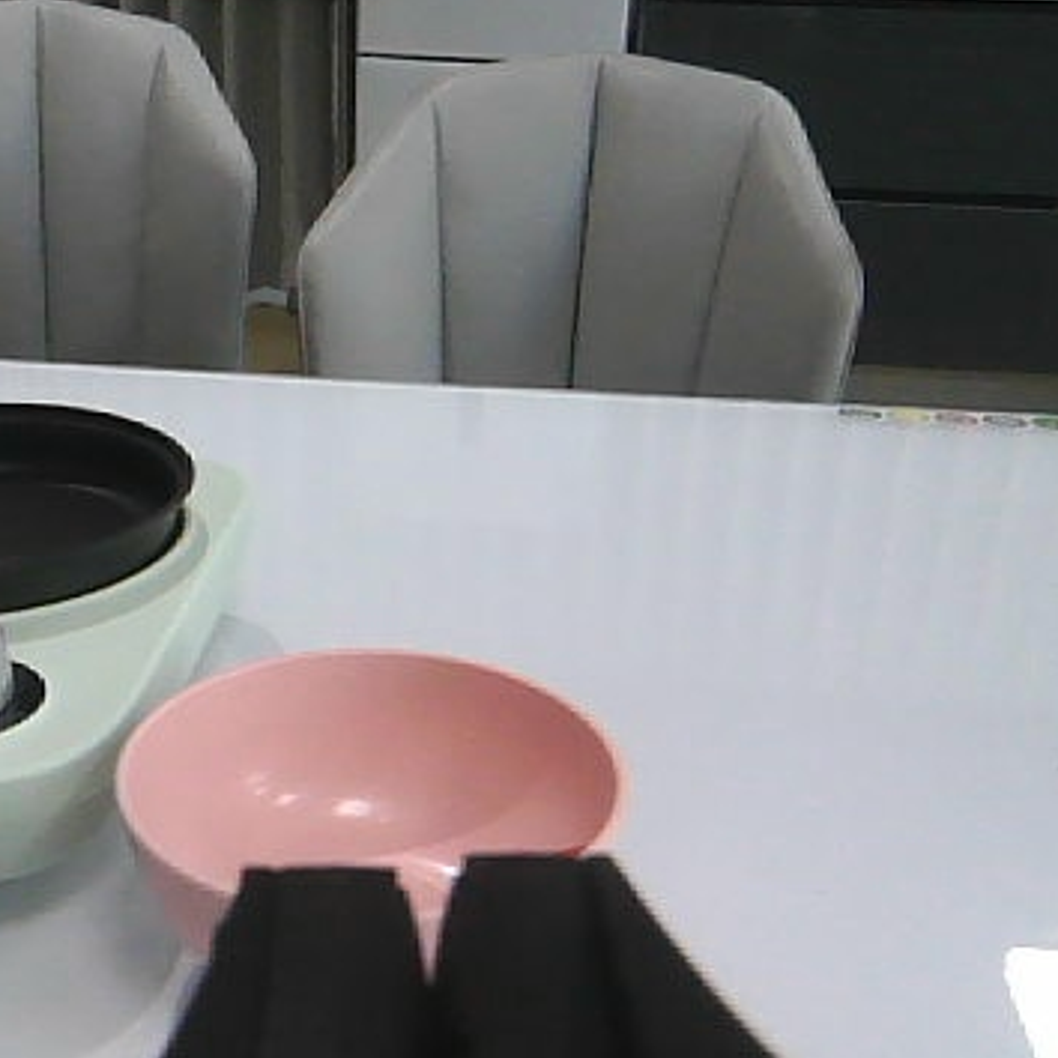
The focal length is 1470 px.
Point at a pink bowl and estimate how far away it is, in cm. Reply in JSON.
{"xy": [348, 754], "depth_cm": 43.8}
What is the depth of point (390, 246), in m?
1.303
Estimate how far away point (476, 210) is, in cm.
133.1
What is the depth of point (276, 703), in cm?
43.3
